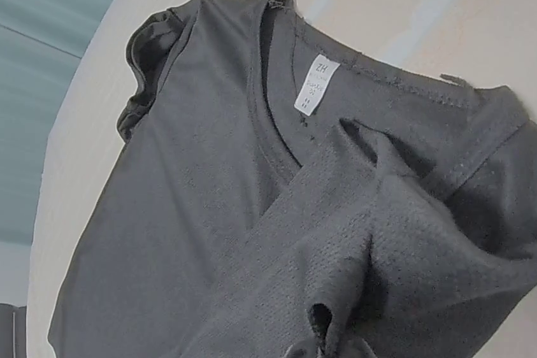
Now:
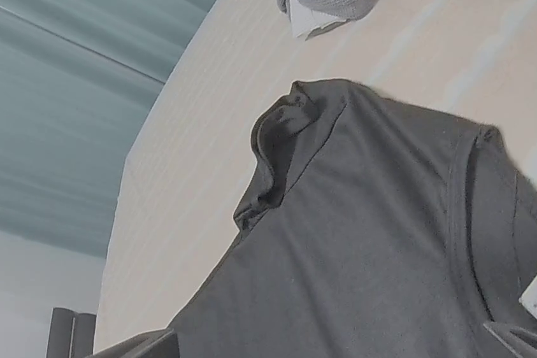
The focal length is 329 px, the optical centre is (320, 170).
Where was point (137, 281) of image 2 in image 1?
[57, 236]
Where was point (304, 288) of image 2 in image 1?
[162, 162]
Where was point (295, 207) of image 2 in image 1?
[160, 104]
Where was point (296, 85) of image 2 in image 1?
[169, 11]
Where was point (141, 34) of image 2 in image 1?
[59, 9]
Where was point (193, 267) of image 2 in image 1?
[94, 195]
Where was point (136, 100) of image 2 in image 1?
[57, 75]
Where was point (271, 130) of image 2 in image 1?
[144, 46]
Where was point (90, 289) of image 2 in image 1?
[23, 276]
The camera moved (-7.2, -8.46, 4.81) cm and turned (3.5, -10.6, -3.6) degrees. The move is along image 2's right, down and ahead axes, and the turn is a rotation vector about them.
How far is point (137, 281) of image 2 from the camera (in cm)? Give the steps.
Same point in image 1: (57, 236)
Lens distortion: too large to triangulate
Depth by eye ≈ 61.8 cm
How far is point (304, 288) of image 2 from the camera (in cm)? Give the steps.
Same point in image 1: (162, 162)
Lens distortion: too large to triangulate
Depth by eye ≈ 23.8 cm
